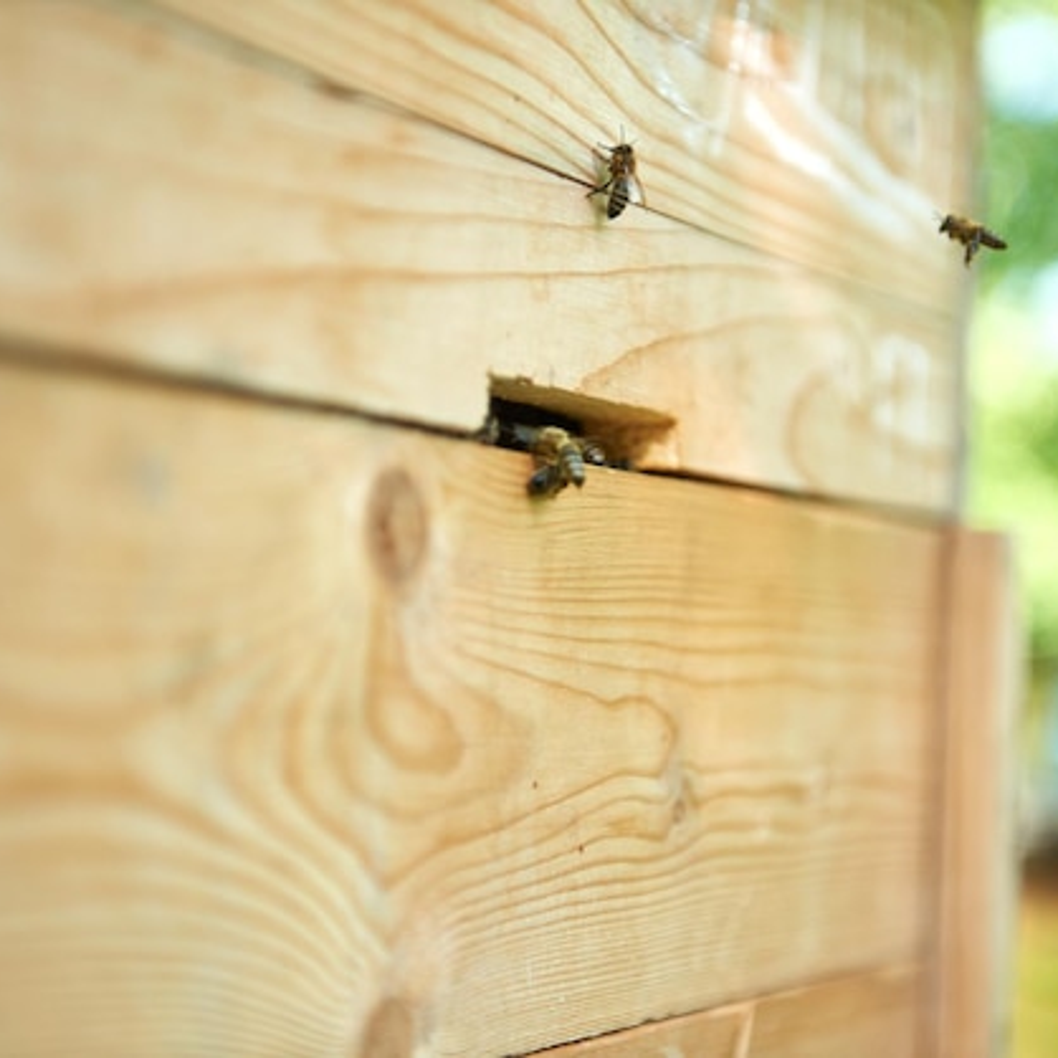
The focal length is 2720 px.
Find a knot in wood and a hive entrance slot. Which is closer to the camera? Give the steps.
Knot in wood: pixel (396, 527), depth ≈ 44.9 cm
Hive entrance slot: pixel (580, 421), depth ≈ 52.2 cm
Compare the depths: 44.9 < 52.2
Closer to the camera: knot in wood
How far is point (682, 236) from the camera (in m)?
0.53
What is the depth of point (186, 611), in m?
0.41
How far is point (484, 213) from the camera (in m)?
0.47
